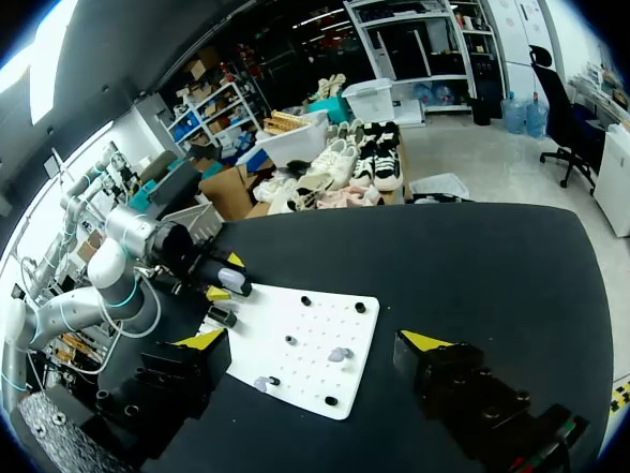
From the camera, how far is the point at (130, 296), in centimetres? 34.0
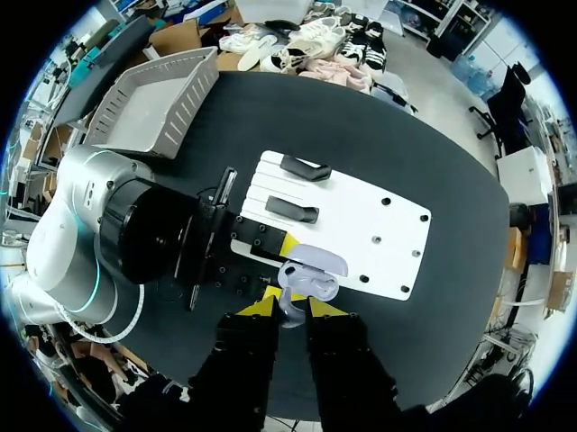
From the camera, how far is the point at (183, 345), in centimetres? 26.6
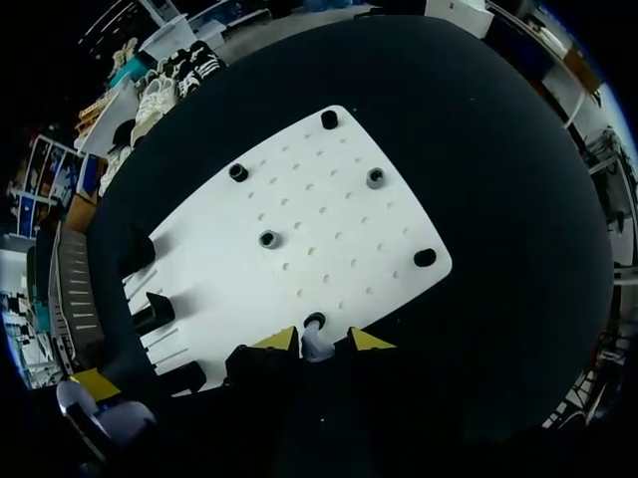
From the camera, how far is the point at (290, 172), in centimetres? 14.4
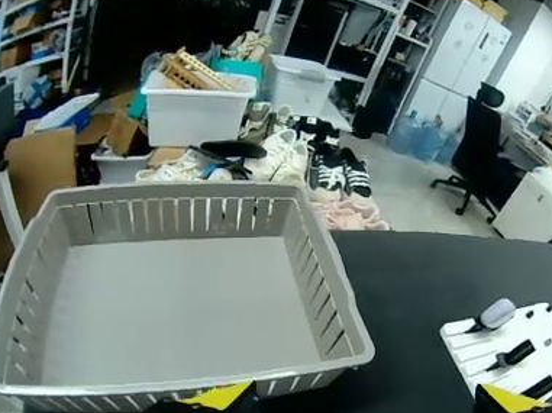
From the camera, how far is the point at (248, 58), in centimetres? 138.6
